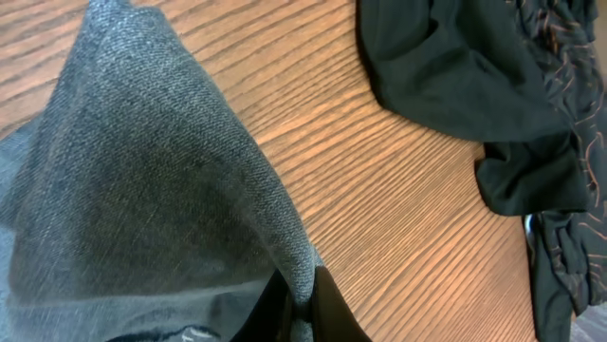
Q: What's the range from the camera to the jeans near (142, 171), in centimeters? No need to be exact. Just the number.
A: 18
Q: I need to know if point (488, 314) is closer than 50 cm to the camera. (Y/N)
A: Y
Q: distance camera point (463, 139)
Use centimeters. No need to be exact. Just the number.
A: 30
